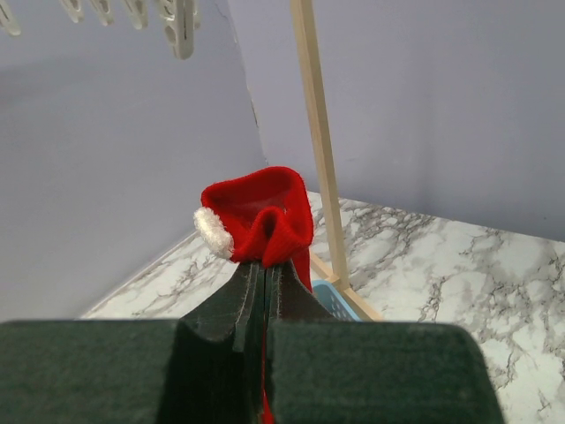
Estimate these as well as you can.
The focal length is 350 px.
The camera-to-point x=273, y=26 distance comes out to 28 inches.
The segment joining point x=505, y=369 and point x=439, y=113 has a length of 16 inches.
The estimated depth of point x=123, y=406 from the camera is 1 inch.
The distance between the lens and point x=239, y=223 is 6 inches.
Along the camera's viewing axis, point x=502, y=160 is 23 inches out.
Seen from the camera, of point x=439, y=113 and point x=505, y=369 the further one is point x=439, y=113.
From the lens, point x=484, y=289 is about 20 inches away.
